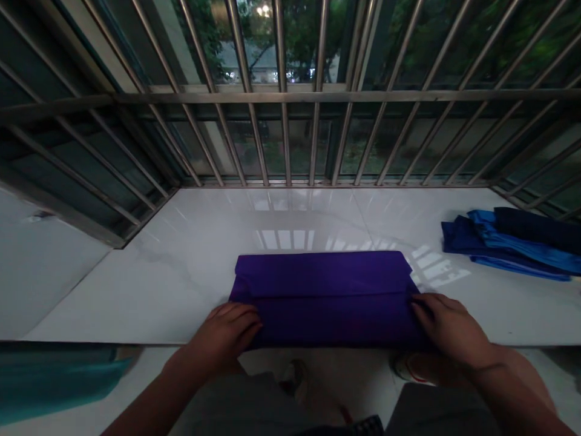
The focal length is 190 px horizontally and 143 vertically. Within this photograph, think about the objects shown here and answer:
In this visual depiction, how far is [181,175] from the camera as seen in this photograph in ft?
2.903

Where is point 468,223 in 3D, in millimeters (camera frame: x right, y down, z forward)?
(582, 25, 593)

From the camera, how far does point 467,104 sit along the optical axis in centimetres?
52.4

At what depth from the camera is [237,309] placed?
401 mm

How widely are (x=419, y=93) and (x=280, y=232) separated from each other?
108.7 cm

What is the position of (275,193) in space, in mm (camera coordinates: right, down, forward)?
(-71, -157, 899)

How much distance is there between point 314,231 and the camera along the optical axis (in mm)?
1280

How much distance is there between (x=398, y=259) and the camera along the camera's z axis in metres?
0.515

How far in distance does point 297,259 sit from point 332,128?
0.633 meters

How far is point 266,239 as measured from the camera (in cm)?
141.2

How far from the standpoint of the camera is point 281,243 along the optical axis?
4.721 ft

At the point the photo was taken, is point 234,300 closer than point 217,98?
Yes

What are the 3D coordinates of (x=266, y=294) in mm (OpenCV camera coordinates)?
(-58, 242, 464)

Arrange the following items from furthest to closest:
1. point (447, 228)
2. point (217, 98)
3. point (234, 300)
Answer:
point (447, 228)
point (217, 98)
point (234, 300)

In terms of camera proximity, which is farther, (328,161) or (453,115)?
(328,161)

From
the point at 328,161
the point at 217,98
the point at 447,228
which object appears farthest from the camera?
the point at 328,161

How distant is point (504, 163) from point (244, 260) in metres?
1.167

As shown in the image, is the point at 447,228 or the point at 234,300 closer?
the point at 234,300

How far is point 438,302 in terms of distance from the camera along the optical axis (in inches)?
14.96

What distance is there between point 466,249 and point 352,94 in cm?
67.4

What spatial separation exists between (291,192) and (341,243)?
0.714m

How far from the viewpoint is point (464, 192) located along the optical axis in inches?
32.33

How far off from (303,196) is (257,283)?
0.577 m
